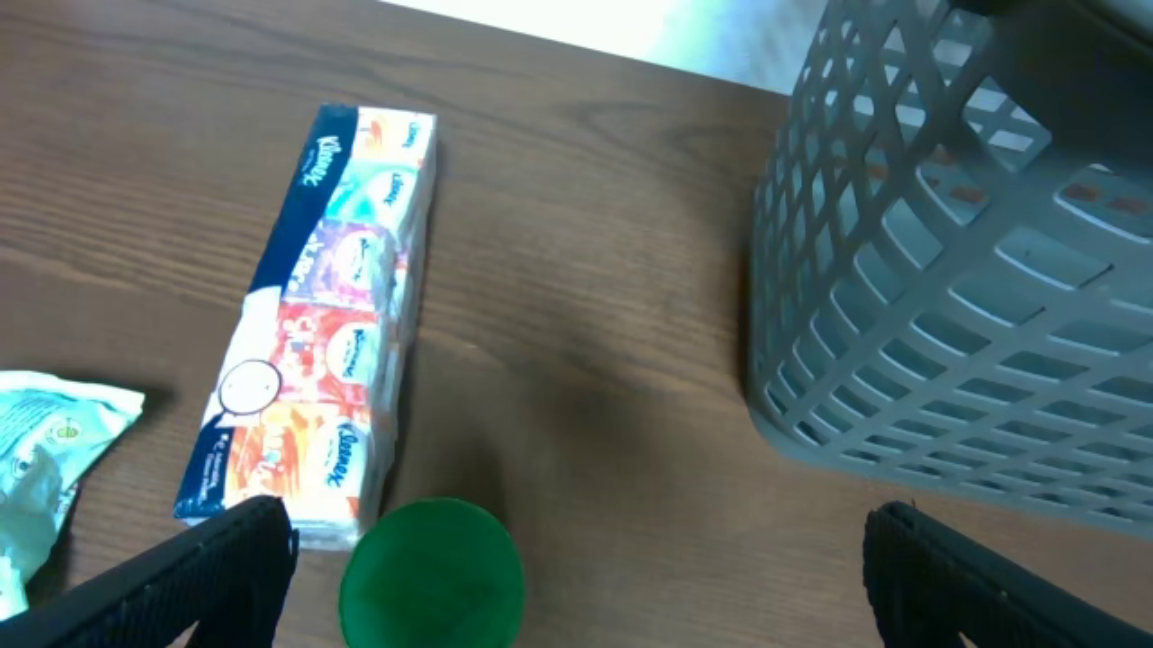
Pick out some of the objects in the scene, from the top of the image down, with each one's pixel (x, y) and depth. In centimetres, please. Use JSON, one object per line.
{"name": "gray plastic basket", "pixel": [952, 258], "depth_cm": 18.0}
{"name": "teal plastic packet", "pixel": [53, 429], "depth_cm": 25.5}
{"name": "green round lid", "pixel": [442, 571], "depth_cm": 21.3}

